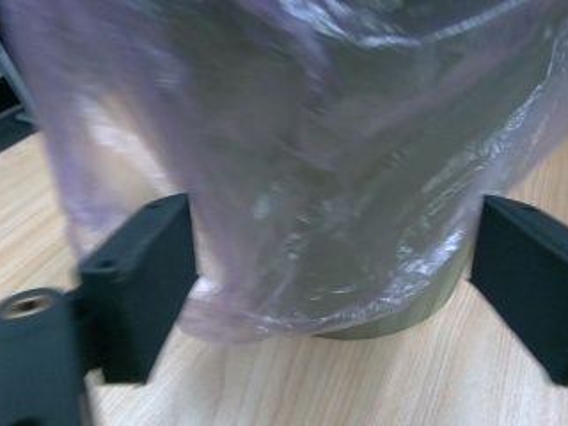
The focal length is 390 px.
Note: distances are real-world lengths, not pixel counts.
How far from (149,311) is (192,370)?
156 mm

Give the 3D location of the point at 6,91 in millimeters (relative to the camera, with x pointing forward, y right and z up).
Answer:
(1900, -1326, 582)

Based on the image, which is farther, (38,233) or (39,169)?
(39,169)

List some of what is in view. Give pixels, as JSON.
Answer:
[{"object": "hanging bag skirt", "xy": [318, 178]}]

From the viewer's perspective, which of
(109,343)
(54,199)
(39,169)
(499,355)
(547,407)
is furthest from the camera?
(39,169)

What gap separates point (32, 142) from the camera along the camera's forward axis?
42.6 centimetres

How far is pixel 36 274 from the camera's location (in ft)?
0.922

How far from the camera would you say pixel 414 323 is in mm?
214

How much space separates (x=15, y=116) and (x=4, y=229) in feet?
6.552

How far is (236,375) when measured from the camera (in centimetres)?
20.7

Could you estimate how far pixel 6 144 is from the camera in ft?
5.733

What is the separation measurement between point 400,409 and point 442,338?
0.154 feet

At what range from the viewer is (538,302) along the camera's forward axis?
7.2 centimetres

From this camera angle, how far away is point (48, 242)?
30.5cm

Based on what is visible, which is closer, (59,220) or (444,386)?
(444,386)

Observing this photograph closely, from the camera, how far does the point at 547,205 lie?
27.1cm

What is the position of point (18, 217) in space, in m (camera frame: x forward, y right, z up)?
(0.331, -0.221, -0.004)
